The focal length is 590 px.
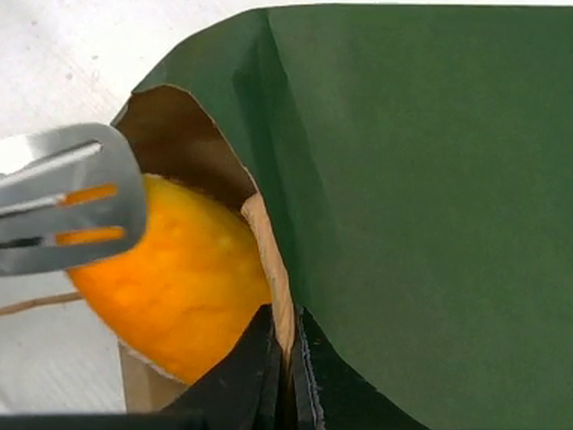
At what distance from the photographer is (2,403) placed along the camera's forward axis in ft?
1.004

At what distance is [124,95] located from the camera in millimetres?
348

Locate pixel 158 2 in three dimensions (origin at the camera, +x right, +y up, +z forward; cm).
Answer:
(-7.8, 13.0, 36.2)

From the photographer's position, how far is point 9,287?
12.56 inches

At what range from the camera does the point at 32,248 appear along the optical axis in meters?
0.175

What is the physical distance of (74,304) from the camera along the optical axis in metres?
0.319

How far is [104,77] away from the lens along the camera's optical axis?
35.0 cm

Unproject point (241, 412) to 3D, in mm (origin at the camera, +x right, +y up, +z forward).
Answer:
(-6, -27, 80)

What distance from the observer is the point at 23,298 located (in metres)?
0.318

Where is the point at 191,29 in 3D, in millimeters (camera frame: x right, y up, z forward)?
(-57, 112, 359)

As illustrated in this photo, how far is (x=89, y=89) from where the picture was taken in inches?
13.69

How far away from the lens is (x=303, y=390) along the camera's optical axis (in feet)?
0.304
